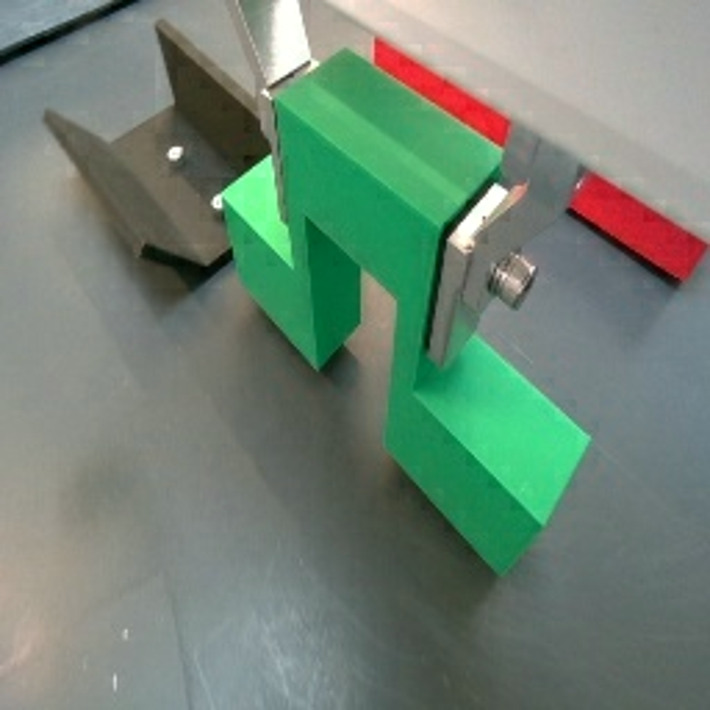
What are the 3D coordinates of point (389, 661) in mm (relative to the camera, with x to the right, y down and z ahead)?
(16, 86, 160)

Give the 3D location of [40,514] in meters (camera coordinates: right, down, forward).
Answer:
(-0.133, 0.052, 0.186)

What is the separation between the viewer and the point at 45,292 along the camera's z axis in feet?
0.79

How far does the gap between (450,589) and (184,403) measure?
136 millimetres

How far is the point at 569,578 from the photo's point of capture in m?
0.17

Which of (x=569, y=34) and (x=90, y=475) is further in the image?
(x=90, y=475)

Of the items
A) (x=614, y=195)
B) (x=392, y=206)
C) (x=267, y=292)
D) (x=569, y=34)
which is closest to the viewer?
(x=569, y=34)

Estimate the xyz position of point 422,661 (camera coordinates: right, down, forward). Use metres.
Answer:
(0.028, 0.086, 0.160)

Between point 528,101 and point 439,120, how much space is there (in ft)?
0.18

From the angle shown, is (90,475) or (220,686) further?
(90,475)

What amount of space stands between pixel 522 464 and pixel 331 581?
8.3 centimetres

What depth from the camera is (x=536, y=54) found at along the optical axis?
0.216 feet

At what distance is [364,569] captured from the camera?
174 millimetres

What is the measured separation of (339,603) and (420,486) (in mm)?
47

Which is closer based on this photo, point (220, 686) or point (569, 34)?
point (569, 34)

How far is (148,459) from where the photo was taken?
19.7 centimetres

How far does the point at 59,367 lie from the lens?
0.22 m

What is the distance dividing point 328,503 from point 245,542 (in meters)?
0.04

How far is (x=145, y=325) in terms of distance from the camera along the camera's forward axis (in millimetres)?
230

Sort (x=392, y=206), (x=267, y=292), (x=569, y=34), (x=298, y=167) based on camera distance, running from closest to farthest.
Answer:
(x=569, y=34)
(x=392, y=206)
(x=298, y=167)
(x=267, y=292)

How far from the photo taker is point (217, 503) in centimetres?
18.7

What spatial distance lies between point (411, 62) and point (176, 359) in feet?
0.71

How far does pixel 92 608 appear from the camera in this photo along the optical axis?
6.66 inches
